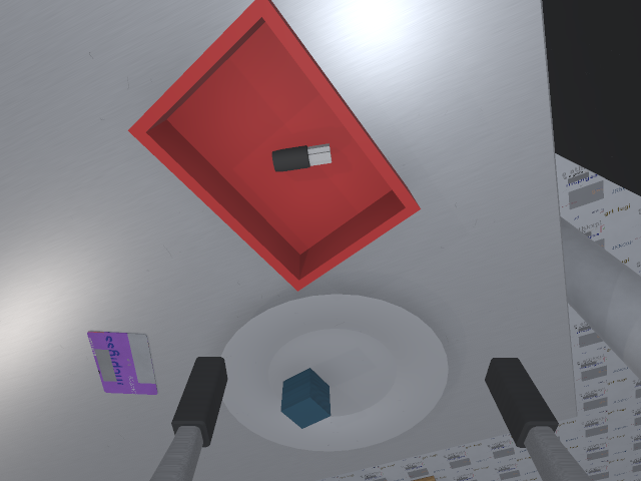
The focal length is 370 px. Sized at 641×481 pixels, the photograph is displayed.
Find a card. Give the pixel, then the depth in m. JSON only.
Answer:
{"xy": [123, 362], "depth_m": 0.359}

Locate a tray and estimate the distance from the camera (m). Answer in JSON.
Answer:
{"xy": [262, 122], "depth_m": 0.246}

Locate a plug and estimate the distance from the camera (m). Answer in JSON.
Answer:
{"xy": [300, 157], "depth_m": 0.244}

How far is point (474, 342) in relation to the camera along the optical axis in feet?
1.171

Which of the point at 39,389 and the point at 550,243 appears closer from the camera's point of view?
the point at 550,243

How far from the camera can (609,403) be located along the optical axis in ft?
5.231

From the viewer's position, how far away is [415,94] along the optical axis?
0.242 meters

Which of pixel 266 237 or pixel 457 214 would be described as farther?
pixel 457 214

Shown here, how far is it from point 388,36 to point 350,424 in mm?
374

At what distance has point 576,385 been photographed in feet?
5.019

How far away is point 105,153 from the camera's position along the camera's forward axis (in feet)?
0.844

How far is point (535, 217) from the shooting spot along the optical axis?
29.0cm

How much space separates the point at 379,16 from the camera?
0.220 meters

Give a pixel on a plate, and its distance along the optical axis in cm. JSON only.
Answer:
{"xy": [351, 356], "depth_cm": 35.7}

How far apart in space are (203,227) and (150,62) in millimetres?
118

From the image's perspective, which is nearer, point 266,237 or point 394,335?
point 266,237

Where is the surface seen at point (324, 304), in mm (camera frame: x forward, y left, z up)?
(312, -3, -54)

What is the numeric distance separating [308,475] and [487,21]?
1.679 ft

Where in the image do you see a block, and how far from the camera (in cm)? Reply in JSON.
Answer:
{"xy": [305, 399], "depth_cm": 33.6}

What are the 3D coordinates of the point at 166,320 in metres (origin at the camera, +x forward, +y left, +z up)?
(0.334, 0.140, -0.073)

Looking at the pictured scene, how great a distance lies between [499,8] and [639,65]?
0.559m

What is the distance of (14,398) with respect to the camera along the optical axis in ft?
1.256
